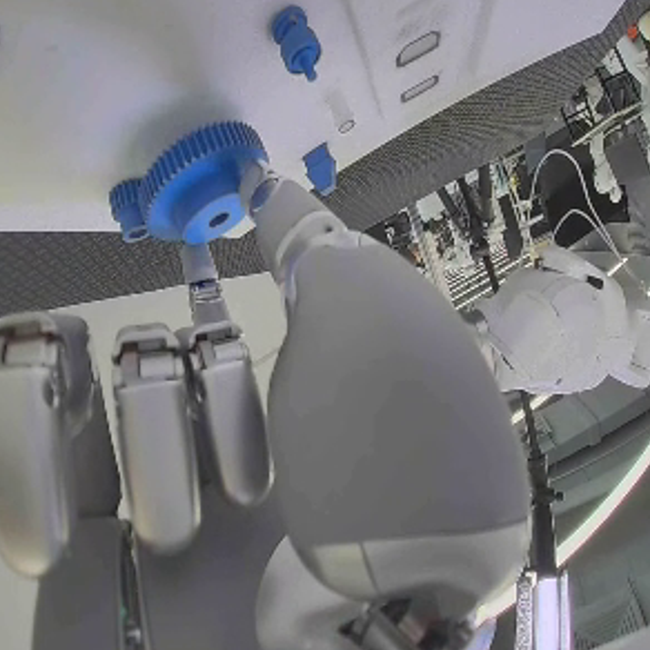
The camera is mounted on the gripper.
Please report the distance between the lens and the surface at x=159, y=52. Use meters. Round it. Roughly 0.07 meters from the viewpoint.
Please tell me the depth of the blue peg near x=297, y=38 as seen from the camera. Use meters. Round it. Approximately 0.08 meters.
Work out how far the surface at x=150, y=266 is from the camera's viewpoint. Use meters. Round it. Roughly 0.24 meters.
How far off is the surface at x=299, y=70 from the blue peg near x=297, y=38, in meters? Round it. approx 0.01 meters
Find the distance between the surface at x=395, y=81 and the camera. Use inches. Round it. The surface at x=395, y=81 sits about 6 inches away.
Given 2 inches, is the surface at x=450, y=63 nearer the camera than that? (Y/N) N.
